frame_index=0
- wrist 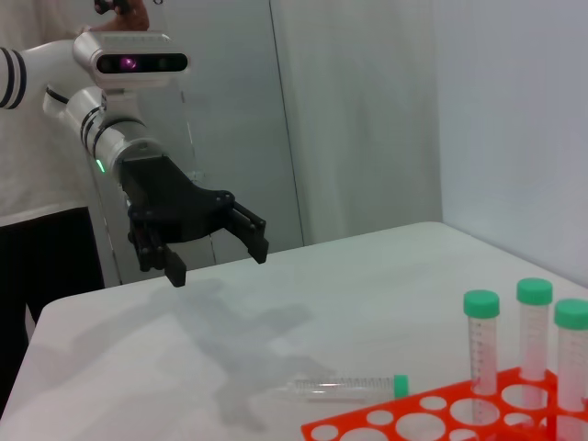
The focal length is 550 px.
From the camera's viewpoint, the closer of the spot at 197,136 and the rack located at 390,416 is the rack located at 390,416.
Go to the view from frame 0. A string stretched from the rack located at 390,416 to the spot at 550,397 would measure 0.3 ft.
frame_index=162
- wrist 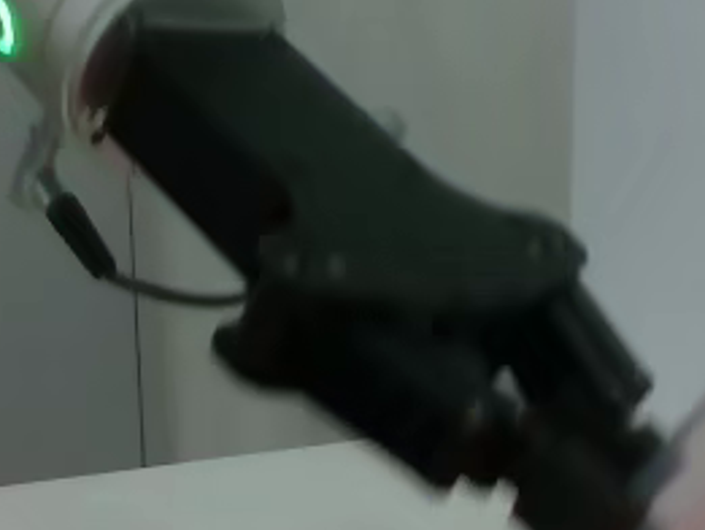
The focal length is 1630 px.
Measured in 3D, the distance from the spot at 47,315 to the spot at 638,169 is 4.2 ft.
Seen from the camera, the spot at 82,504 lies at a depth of 2.6 ft.
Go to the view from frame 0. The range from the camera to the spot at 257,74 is 6.1 ft.
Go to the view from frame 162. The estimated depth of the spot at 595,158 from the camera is 2.9 ft.
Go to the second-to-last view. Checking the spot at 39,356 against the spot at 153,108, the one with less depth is the spot at 39,356.
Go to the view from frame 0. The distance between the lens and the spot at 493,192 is 2.6 ft.
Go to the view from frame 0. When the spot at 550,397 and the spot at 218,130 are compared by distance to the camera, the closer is the spot at 550,397.
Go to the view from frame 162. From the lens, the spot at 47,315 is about 6.5 ft away.
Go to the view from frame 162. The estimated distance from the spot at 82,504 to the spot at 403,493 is 0.5 ft.
